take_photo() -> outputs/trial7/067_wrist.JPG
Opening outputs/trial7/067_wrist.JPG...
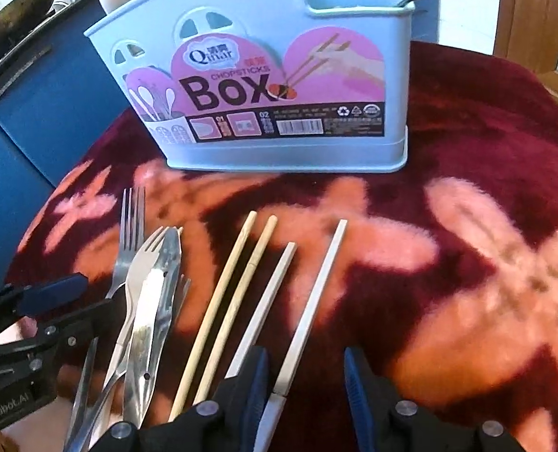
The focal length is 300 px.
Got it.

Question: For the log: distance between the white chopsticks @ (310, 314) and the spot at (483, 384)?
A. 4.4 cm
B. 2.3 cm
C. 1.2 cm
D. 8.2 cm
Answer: D. 8.2 cm

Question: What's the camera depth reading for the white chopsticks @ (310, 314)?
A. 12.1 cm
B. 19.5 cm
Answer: A. 12.1 cm

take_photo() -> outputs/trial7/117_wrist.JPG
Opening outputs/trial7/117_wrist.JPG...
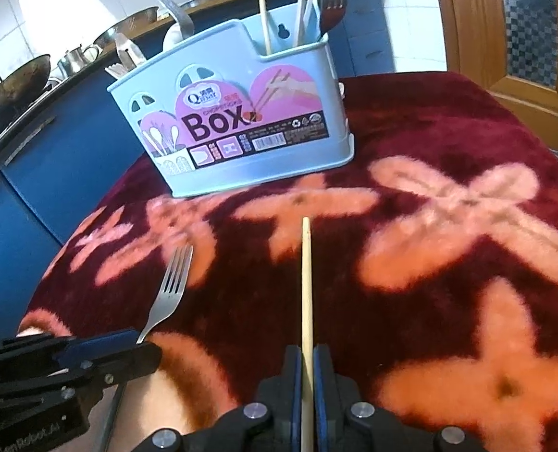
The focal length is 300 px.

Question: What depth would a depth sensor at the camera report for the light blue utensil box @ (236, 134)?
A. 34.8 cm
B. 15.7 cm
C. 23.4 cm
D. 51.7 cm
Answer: C. 23.4 cm

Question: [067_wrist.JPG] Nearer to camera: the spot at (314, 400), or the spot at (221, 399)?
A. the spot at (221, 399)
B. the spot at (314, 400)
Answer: A. the spot at (221, 399)

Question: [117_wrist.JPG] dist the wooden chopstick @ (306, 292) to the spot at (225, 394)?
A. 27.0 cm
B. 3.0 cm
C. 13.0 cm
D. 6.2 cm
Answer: D. 6.2 cm

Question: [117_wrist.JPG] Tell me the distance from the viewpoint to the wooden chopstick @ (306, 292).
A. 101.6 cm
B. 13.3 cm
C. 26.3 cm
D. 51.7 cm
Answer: B. 13.3 cm

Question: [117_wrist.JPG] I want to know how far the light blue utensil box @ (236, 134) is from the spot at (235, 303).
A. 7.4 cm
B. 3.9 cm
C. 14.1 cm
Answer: C. 14.1 cm

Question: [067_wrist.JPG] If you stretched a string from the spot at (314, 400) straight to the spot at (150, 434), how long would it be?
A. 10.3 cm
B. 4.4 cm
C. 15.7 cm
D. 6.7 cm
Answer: D. 6.7 cm

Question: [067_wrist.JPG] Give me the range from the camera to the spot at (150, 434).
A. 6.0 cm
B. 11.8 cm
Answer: A. 6.0 cm

